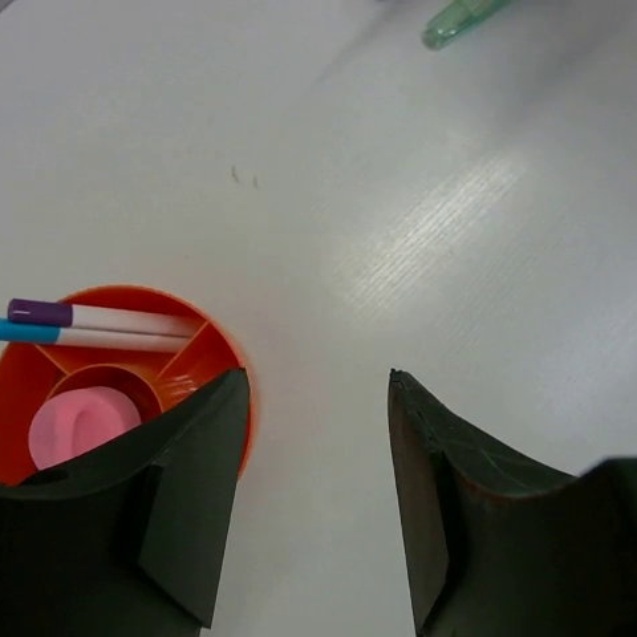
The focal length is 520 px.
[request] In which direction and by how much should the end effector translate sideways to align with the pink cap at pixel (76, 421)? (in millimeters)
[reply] left by 104 mm
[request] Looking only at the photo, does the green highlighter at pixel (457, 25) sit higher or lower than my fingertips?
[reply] higher
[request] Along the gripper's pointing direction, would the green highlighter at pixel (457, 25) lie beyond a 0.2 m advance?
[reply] yes
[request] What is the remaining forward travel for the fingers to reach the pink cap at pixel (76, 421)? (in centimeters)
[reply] 2.8 cm
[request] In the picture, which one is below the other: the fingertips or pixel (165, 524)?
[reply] pixel (165, 524)
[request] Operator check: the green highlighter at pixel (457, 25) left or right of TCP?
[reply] right
